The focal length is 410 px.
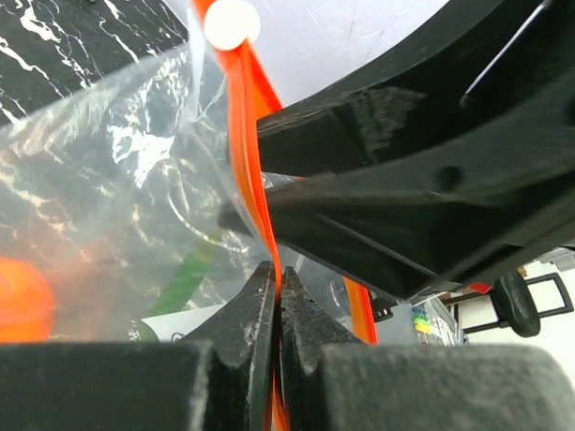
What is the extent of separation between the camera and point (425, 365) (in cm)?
3.3

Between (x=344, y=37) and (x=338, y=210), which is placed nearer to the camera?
(x=338, y=210)

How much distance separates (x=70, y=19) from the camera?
470 millimetres

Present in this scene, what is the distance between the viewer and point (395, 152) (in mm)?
167

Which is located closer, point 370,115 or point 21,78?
point 370,115

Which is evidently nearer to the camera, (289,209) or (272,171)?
(289,209)

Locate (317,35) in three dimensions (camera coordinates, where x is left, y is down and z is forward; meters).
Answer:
(-0.047, -0.281, 0.634)

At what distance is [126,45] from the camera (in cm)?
52.1

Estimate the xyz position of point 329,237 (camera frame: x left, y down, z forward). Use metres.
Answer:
(-0.015, 0.008, 0.144)

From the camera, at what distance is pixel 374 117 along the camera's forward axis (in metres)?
0.150

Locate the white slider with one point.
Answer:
(232,24)

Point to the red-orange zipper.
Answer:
(247, 134)

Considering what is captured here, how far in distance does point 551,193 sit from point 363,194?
0.047m

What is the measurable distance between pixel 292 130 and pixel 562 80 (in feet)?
0.284

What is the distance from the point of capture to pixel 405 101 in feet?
0.474

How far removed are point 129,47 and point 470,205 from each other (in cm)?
52.5

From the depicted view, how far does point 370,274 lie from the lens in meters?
0.153

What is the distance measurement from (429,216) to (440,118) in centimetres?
4.4

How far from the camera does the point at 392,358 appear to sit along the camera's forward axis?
1.31 inches
